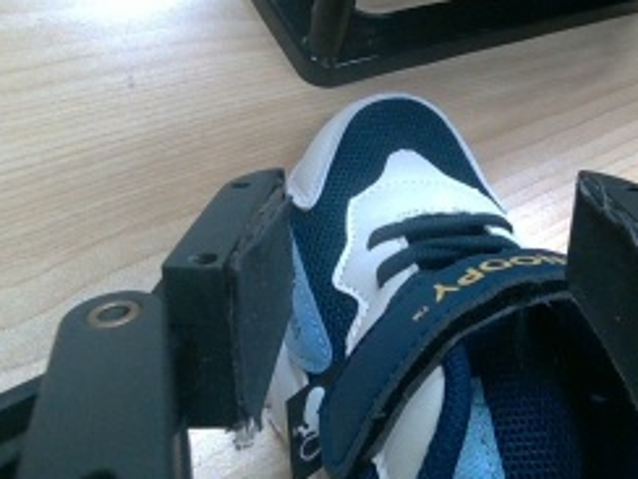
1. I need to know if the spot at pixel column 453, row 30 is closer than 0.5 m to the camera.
yes
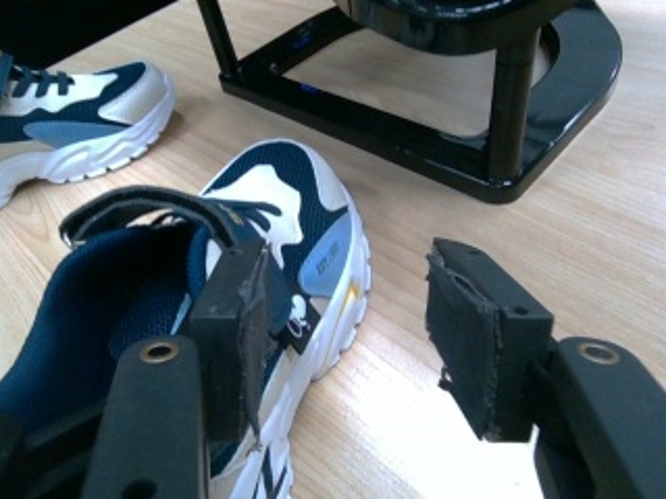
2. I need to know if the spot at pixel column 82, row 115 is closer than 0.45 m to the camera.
yes
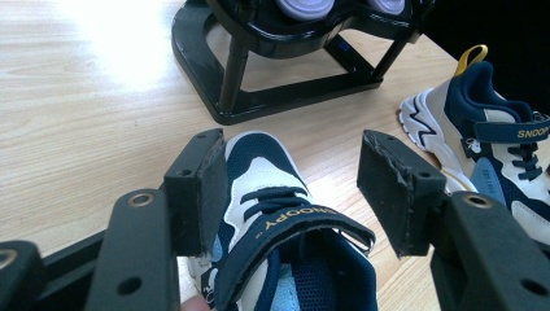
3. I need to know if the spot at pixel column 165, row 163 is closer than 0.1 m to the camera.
no
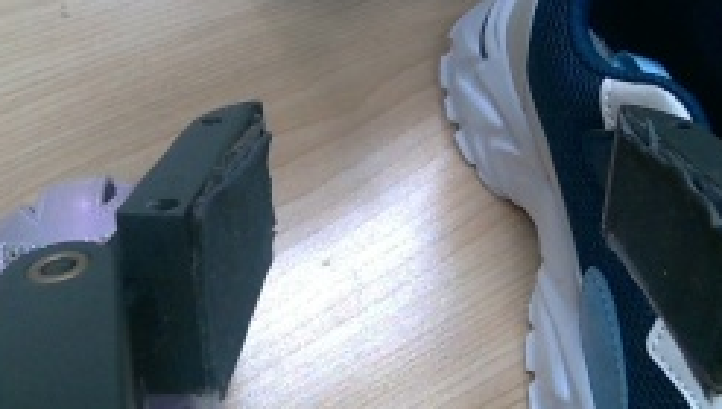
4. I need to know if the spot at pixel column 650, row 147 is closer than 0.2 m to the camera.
yes
